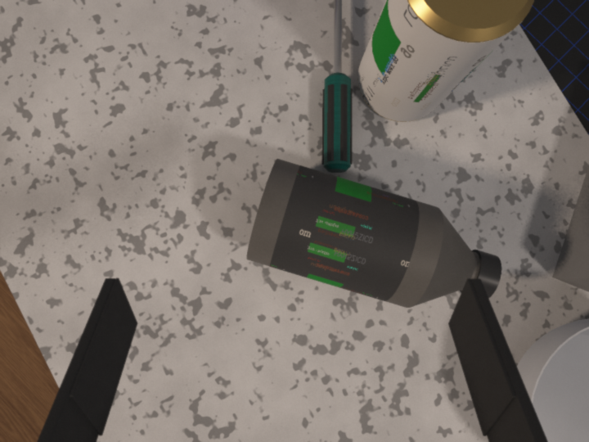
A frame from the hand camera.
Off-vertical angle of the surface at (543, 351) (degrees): 3
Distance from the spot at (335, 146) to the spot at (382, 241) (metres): 0.09
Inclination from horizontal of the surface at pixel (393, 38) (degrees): 90
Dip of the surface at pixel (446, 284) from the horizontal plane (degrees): 47
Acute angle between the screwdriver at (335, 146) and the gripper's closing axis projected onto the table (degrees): 89
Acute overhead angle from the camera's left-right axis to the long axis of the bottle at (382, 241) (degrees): 17
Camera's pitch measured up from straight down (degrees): 6
